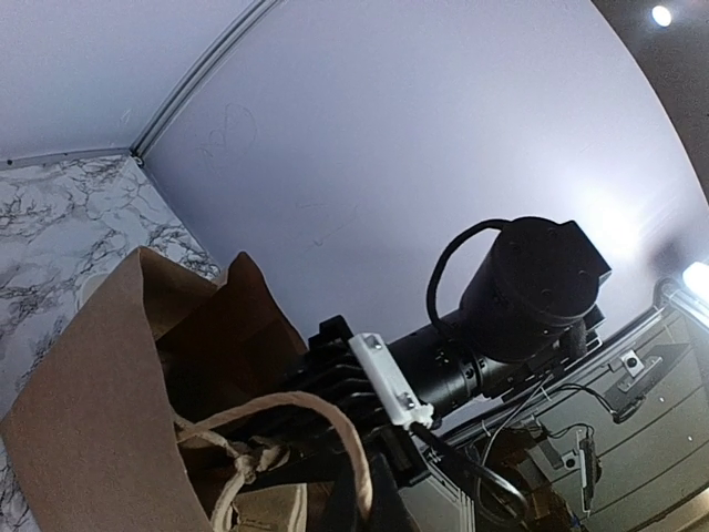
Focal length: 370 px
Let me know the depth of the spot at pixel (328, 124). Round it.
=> 68 centimetres, roughly.
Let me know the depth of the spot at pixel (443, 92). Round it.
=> 62 centimetres, roughly.
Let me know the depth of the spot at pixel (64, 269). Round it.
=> 42 centimetres, roughly.
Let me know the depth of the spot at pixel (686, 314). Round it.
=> 57 centimetres, roughly.
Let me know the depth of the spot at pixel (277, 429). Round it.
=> 18 centimetres, roughly.
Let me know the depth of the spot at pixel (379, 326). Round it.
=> 78 centimetres, roughly.
